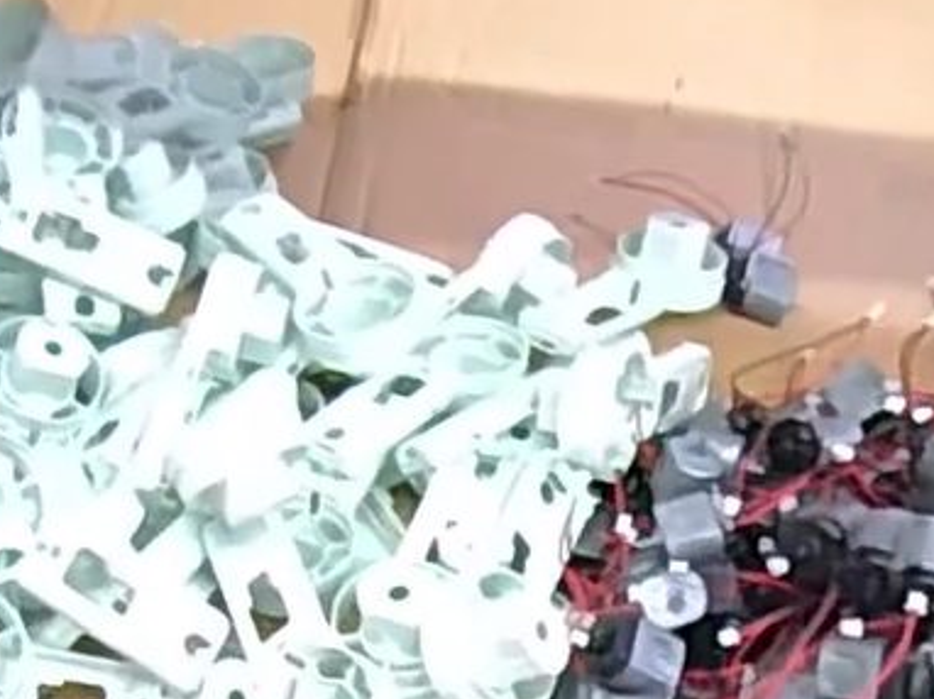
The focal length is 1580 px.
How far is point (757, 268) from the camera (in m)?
0.549
